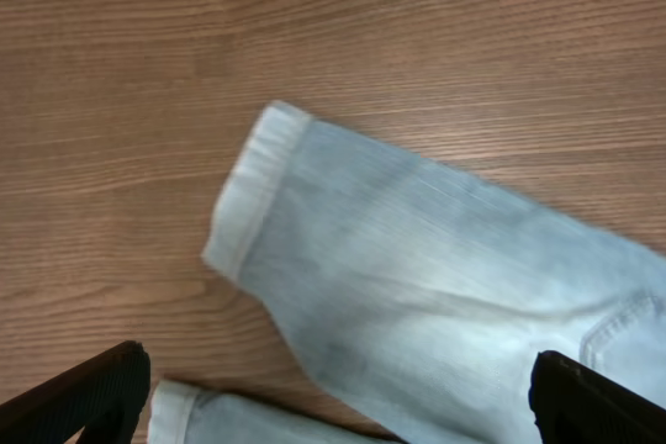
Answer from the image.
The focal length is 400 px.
Printed on a clear overhead transparency and flipped over, which side of the cuffed hem near (249,190) would the denim near (422,276) show up on, right or left?

left

Suppose a tracker confused the two and placed the denim near (422,276) at the cuffed hem near (249,190)'s location. In the image, is its error toward the right or left?

left

